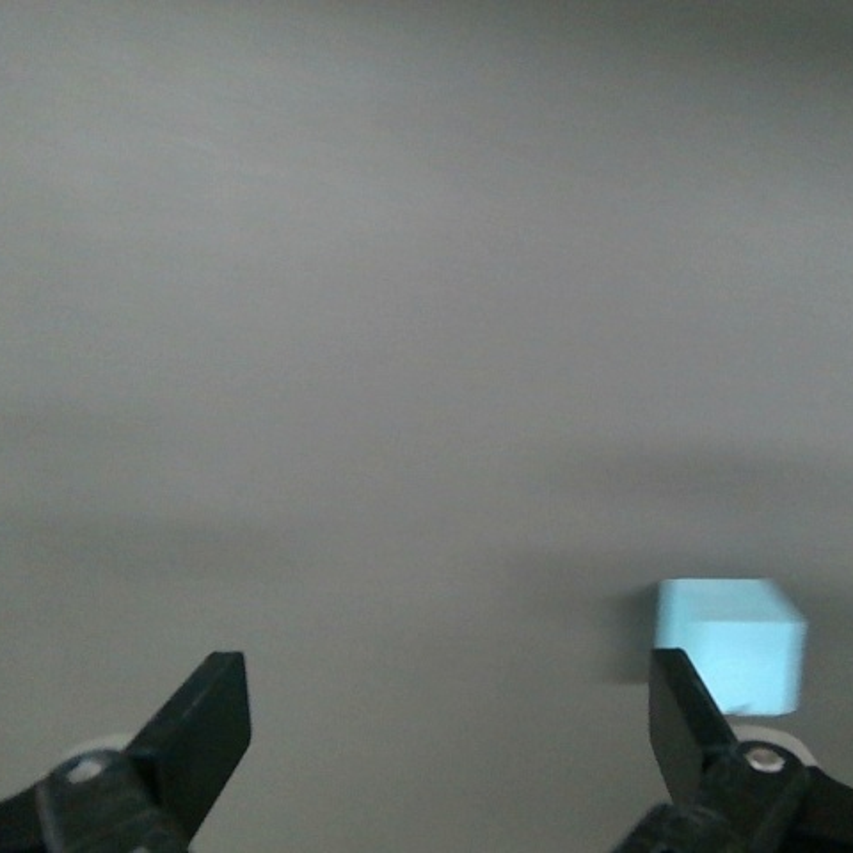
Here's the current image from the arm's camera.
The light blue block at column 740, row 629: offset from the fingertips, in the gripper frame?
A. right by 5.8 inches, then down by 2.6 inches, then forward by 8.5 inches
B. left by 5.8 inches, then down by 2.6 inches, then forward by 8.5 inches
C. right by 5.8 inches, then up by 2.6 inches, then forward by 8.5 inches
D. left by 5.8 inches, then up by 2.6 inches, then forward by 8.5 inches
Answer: A
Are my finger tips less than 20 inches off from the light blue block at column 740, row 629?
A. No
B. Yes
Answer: B
